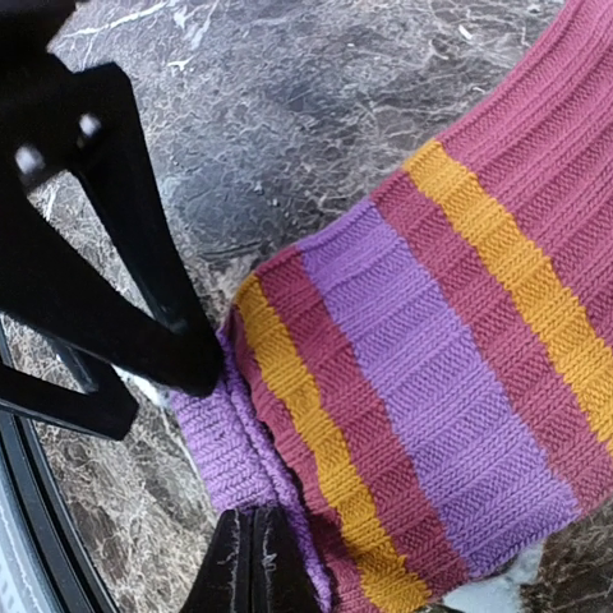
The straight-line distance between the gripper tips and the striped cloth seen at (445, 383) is 0.055 m.
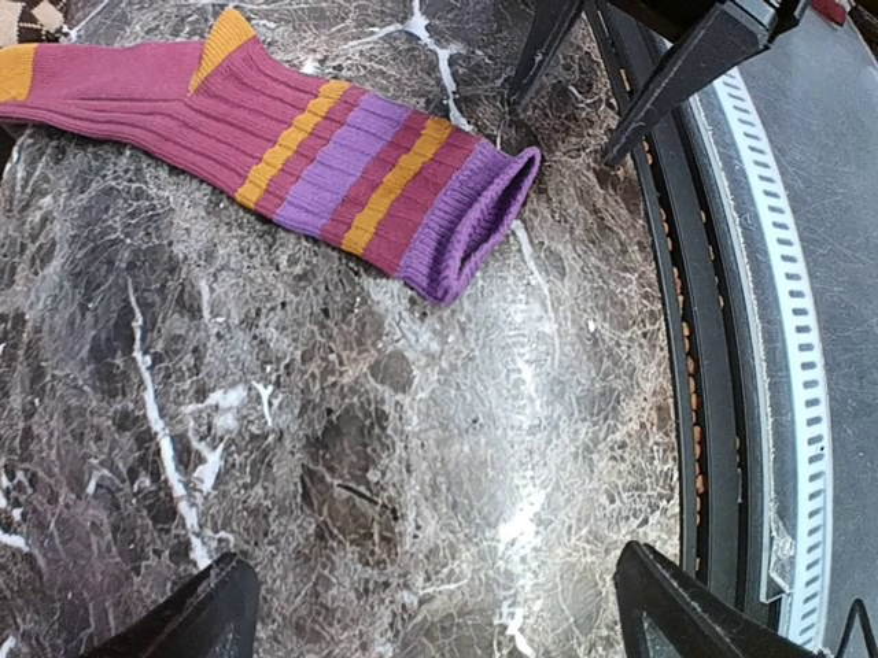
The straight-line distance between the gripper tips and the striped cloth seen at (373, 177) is 0.154 m.
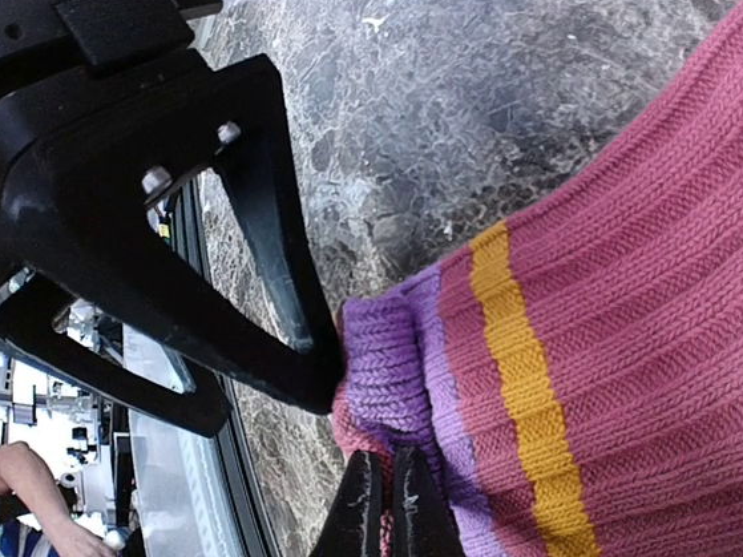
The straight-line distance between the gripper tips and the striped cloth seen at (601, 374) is 0.054 m.
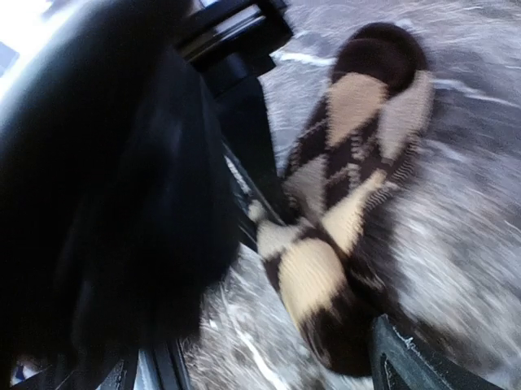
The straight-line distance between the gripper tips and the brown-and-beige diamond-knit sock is 0.089 m.
